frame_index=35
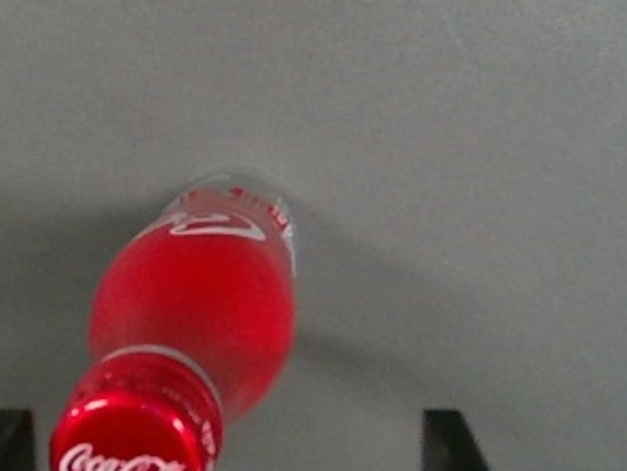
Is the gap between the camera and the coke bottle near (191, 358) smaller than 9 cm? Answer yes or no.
No

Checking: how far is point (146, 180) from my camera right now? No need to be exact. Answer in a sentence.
Measured from the camera, point (146, 180) is 31 cm away.

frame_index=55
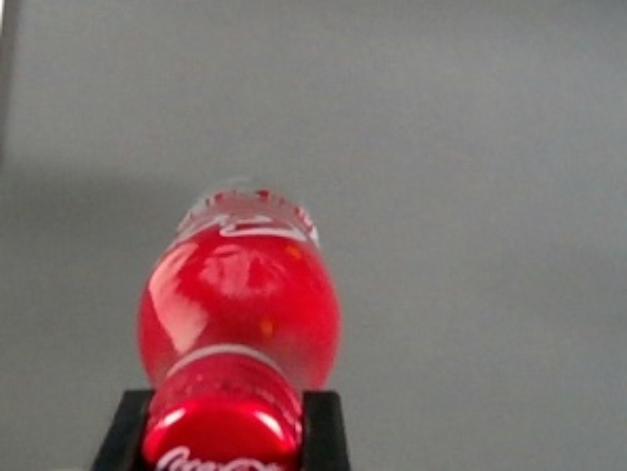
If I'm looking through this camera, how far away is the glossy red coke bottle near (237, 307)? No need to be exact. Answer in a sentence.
From the lens, the glossy red coke bottle near (237, 307) is about 17 cm away.

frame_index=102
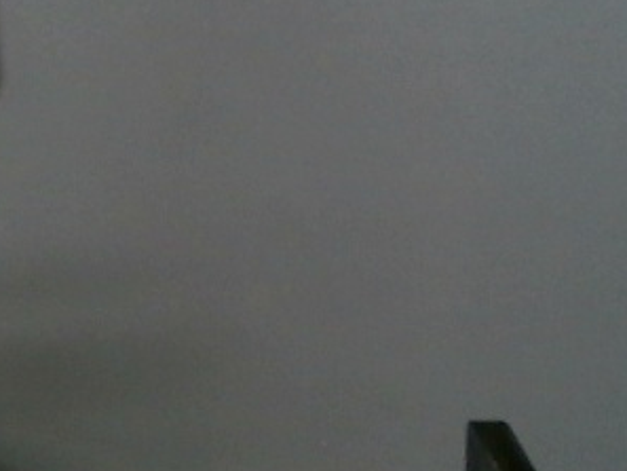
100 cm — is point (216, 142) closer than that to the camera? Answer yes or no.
Yes

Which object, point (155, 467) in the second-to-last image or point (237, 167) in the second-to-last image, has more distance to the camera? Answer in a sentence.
Given point (155, 467) in the second-to-last image and point (237, 167) in the second-to-last image, the farther one from the lens is point (237, 167) in the second-to-last image.

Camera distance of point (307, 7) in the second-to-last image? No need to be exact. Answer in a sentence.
The distance from the camera to point (307, 7) in the second-to-last image is 55 cm.

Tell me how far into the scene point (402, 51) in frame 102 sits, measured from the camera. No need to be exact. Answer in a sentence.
Point (402, 51) in frame 102 has a depth from the camera of 58 cm.

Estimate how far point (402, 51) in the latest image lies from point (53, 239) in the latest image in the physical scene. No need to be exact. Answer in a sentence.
In the real scene, point (53, 239) in the latest image and point (402, 51) in the latest image are separated by 29 cm, point to point.

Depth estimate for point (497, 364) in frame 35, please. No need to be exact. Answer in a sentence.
The camera depth at point (497, 364) in frame 35 is 33 cm.

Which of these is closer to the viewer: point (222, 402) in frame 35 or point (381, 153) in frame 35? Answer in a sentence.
In the depth comparison of point (222, 402) in frame 35 and point (381, 153) in frame 35, the closer one is point (222, 402) in frame 35.

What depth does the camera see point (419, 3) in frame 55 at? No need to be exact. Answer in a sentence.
Seen from the camera, point (419, 3) in frame 55 lies at a depth of 56 cm.

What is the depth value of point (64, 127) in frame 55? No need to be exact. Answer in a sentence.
From the look of it, point (64, 127) in frame 55 is 57 cm from the camera.

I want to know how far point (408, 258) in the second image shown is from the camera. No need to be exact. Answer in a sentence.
Seen from the camera, point (408, 258) in the second image shown lies at a depth of 60 cm.

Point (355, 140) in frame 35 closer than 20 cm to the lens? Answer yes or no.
No

